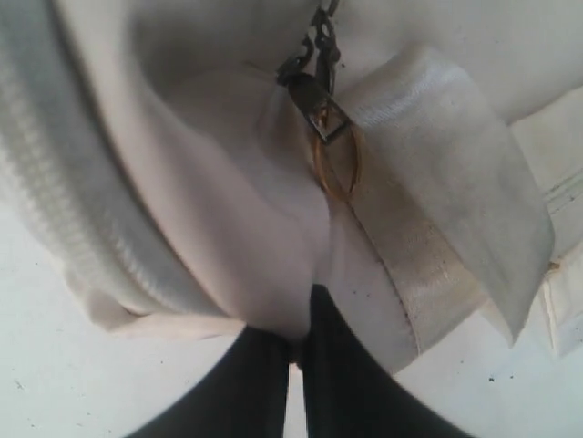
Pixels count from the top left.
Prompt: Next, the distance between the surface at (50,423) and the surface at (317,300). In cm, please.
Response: approximately 16.2 centimeters

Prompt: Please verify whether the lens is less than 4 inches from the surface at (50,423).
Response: no

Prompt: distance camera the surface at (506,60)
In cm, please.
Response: approximately 21.6 centimeters

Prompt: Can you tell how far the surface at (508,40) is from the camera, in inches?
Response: approximately 8.4 inches

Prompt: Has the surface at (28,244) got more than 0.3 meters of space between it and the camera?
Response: no

